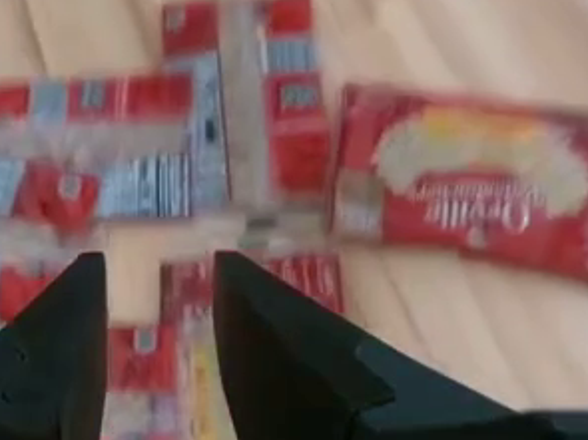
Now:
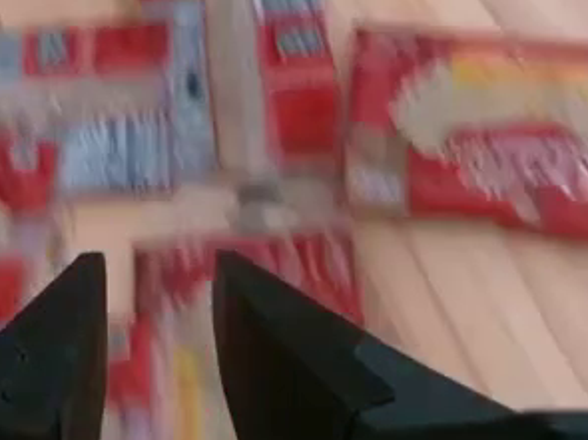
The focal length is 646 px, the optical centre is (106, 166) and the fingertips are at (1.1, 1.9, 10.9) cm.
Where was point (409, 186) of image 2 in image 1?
[385, 219]
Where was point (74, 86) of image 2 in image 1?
[112, 128]
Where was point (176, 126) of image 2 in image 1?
[196, 164]
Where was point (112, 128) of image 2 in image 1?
[143, 164]
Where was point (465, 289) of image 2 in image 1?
[429, 305]
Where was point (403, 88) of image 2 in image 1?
[383, 137]
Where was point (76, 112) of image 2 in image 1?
[113, 150]
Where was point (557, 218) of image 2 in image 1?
[501, 247]
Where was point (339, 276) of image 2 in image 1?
[328, 292]
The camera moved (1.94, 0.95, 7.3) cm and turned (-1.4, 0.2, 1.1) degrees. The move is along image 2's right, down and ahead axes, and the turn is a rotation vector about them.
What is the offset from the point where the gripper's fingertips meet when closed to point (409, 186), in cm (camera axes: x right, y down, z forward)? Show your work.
Match in image 1: (385, 219)
Lens distortion: small
Without the rotation = (385, 219) rotated by (1.4, -0.2, -1.1) degrees = (383, 198)
Parallax in x = 383 - 409 = -26 px
Pixels from centre = 383 - 106 = 277 px
Depth = (focal length × move right - pixels from centre × move ahead) / parallax = (646 × 1.94 - 277 × 7.3) / (-26) = (1253.24 - 2022.1) / (-26) = -768.86 / (-26) = 29.6 cm
Right of the camera = (x - centre x) × depth / focal length = (409 - 106) × 29.6 / 646 = 13.9 cm
Down from the camera = (y - centre y) × depth / focal length = (186 - 166) × 29.6 / 646 = 0.9 cm
From the fingertips = (right, down, depth) - fingertips = (13.9, 0.9, 29.6) - (1.1, 1.9, 10.9) = (12.8, -1.0, 18.7) cm
Would closing now pinch that exact spot? no
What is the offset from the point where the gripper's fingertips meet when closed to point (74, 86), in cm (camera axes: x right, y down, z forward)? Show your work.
Match in image 1: (112, 128)
Lens distortion: small
Without the rotation = (112, 128) rotated by (1.4, -0.2, -1.1) degrees = (109, 112)
Parallax in x = 109 - 74 = 35 px
Pixels from centre = 109 - 106 = 3 px
Depth = (focal length × move right - pixels from centre × move ahead) / parallax = (646 × 1.94 - 3 × 7.3) / 35 = (1253.24 - 21.9) / 35 = 1231.34 / 35 = 35.2 cm
Right of the camera = (x - centre x) × depth / focal length = (74 - 106) × 35.2 / 646 = -1.7 cm
Down from the camera = (y - centre y) × depth / focal length = (86 - 166) × 35.2 / 646 = -4.4 cm
From the fingertips = (right, down, depth) - fingertips = (-1.7, -4.4, 35.2) - (1.1, 1.9, 10.9) = (-2.8, -6.3, 24.3) cm
Would closing now pinch that exact spot? no
